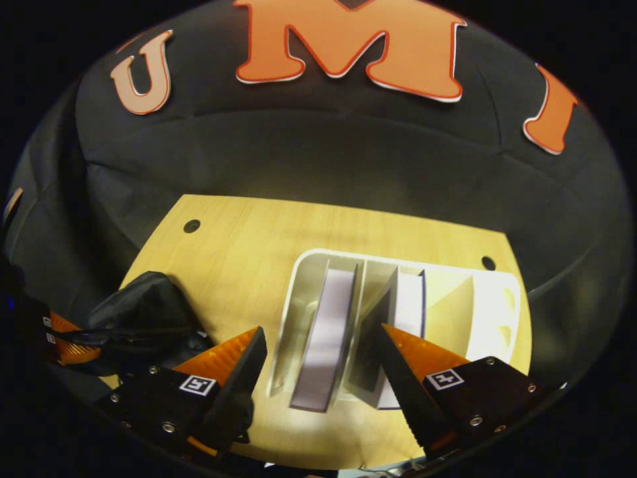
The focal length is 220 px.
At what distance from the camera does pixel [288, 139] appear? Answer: Around 382 mm.
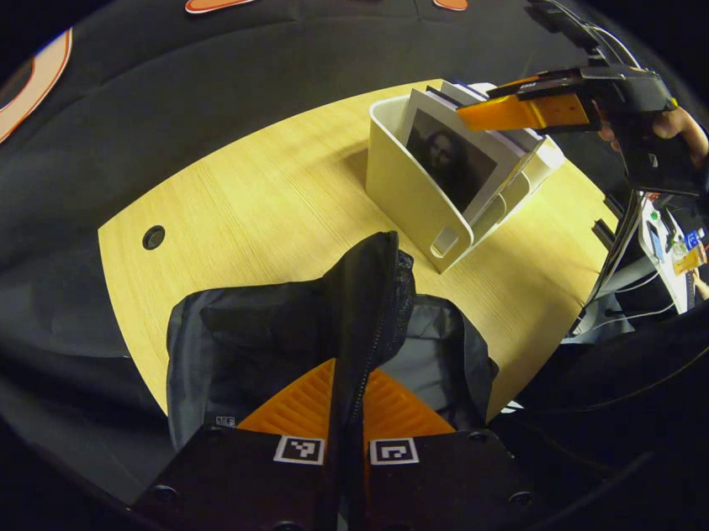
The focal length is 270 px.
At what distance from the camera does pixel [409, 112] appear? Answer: Around 293 mm.
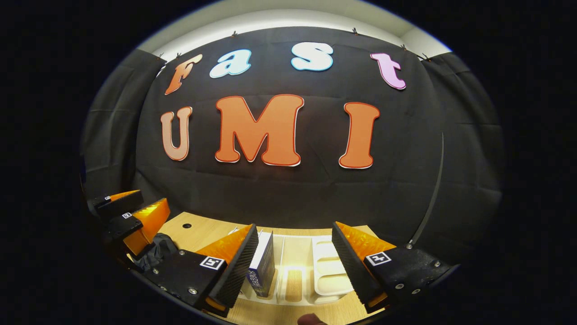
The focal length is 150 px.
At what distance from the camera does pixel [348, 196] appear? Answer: Around 582 mm.
